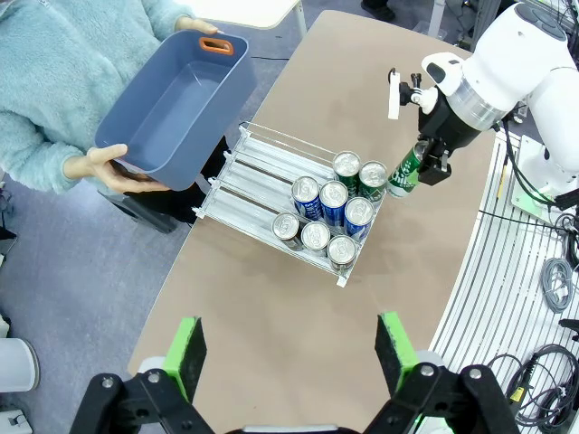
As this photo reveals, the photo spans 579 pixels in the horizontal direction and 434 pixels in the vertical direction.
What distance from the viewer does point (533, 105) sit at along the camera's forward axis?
326 millimetres

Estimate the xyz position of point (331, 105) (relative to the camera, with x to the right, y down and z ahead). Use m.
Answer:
(0.102, -0.288, 0.785)

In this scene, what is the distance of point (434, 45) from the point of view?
0.797 metres

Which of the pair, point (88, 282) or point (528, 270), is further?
point (88, 282)

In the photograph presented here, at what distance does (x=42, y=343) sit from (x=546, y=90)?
2.639 metres

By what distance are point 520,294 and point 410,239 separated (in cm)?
39.9

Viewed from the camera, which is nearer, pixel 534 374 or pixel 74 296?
pixel 534 374

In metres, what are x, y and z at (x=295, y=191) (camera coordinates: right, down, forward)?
(0.008, -0.051, 0.587)

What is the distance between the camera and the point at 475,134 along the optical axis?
15.38 inches

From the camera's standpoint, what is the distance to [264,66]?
6.493 ft

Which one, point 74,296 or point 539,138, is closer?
point 539,138

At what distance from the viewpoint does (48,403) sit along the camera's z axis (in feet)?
4.983

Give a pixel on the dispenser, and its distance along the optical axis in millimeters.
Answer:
(245, 162), 770 millimeters

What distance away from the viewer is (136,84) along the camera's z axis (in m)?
0.525

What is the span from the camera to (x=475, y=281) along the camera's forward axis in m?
0.741

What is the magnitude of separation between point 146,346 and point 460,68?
83.3 centimetres

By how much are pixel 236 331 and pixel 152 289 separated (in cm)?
118.0

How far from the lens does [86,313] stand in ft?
5.452
